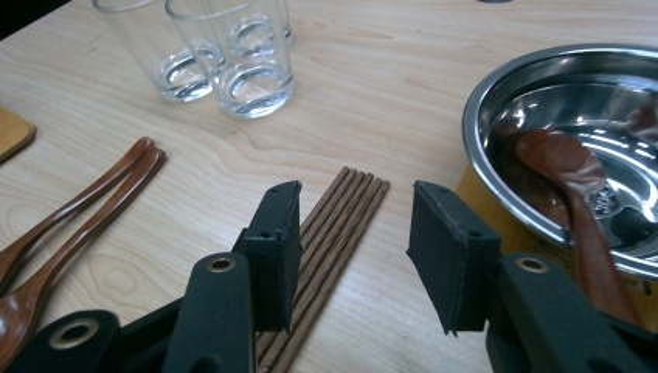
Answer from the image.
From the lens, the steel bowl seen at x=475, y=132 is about 157 mm away.
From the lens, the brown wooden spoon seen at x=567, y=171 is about 167 mm away.
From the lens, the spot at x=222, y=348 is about 49 mm away.
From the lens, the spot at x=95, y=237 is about 220 mm away.
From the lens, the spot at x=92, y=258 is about 211 mm away.
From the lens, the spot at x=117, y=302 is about 190 mm away.
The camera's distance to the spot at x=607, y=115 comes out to 185 mm.
